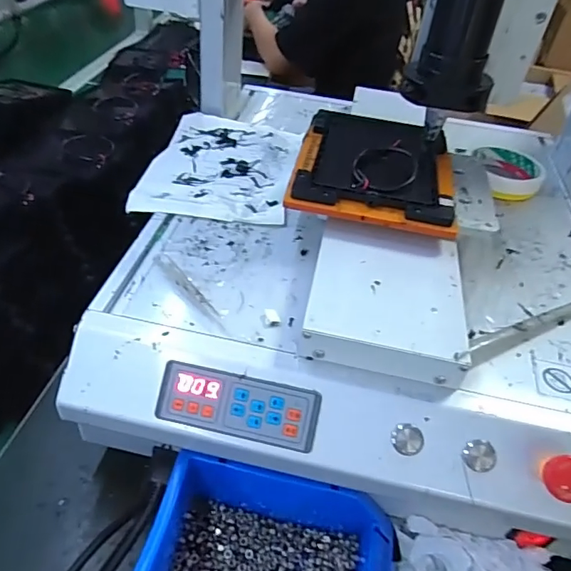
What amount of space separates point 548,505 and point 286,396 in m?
0.190

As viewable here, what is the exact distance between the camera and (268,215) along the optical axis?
49.5 cm

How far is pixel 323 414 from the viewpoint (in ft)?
1.138

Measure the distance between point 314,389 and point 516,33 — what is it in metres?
0.388

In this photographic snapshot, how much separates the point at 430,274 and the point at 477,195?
13.1 cm

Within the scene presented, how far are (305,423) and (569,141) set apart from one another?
0.574 metres

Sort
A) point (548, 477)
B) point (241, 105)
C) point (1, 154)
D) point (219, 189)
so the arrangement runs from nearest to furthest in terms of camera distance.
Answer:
point (548, 477)
point (219, 189)
point (1, 154)
point (241, 105)

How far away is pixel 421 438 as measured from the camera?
34.1 centimetres

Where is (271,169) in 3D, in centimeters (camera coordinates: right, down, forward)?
(-1.7, -13.2, 56.0)

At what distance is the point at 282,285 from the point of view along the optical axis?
1.394ft

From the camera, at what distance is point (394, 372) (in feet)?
1.175

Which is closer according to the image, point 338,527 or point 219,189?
point 338,527

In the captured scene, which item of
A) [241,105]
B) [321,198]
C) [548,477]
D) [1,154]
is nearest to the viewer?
[548,477]

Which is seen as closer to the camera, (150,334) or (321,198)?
(150,334)

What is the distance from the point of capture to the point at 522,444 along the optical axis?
34.1cm

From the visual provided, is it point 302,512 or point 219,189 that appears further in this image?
point 219,189

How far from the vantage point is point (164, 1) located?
58.9cm

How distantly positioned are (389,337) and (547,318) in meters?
0.157

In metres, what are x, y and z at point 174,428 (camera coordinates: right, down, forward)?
(-0.081, 0.104, 0.349)

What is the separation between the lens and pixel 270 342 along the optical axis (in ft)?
1.223

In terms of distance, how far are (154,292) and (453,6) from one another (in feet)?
1.149

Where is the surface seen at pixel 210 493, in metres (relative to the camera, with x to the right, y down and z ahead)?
(-0.065, 0.179, 0.412)

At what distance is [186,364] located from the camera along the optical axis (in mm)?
356
